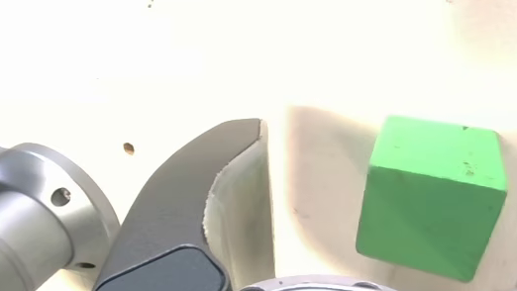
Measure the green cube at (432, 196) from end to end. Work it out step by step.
True span ≈ 5.3 cm
Edge pixels: (414, 267), (451, 124)
Span in the image = √((451 - 414)² + (267 - 124)²) = 148 px
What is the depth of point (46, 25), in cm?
19.8
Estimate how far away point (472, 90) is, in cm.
13.7
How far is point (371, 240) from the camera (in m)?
0.137
